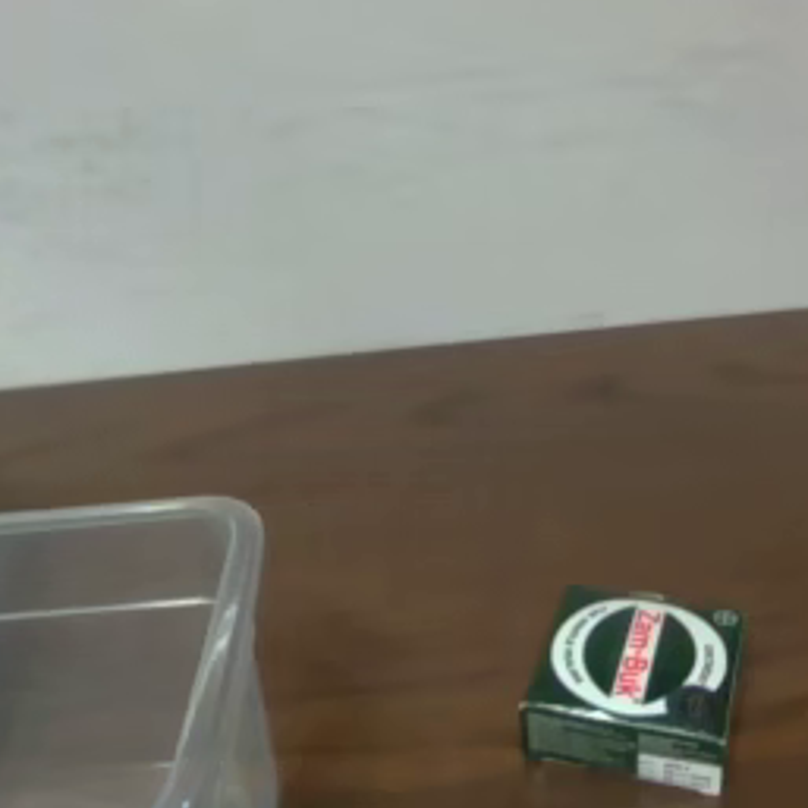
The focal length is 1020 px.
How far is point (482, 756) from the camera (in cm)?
32.7
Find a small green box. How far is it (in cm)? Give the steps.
Position in the image: (636, 674)
Edge pixels: (540, 665), (731, 704)
Size in pixels = sqrt((731 - 540)^2 + (704 - 665)^2) = 195 px
Real size: about 6.0 cm
Depth = focal length * real size / size in pixels = 1020 * 6.0 / 195 = 31.4 cm
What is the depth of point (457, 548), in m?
0.428
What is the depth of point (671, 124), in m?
0.552
